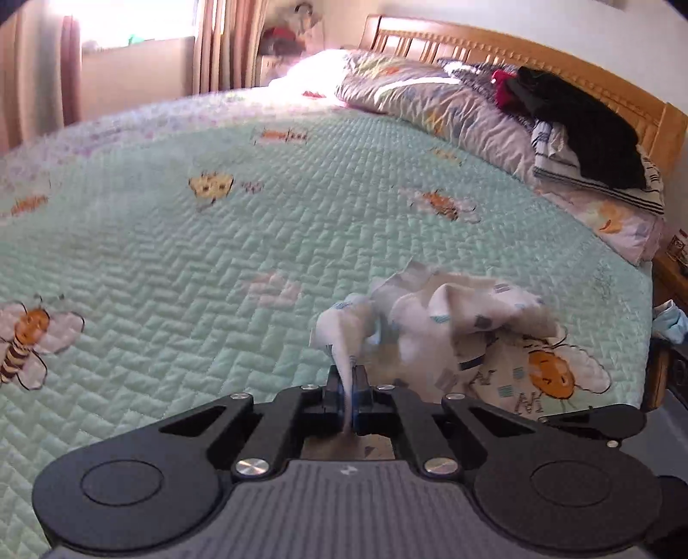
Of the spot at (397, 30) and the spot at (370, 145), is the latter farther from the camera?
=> No
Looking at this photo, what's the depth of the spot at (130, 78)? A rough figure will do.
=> 1400 mm
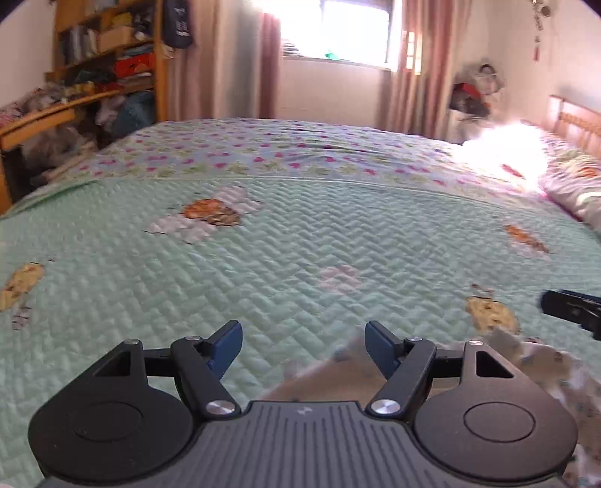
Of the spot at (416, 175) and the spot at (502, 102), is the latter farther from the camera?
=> Yes
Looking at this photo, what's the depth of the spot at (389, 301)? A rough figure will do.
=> 269 mm
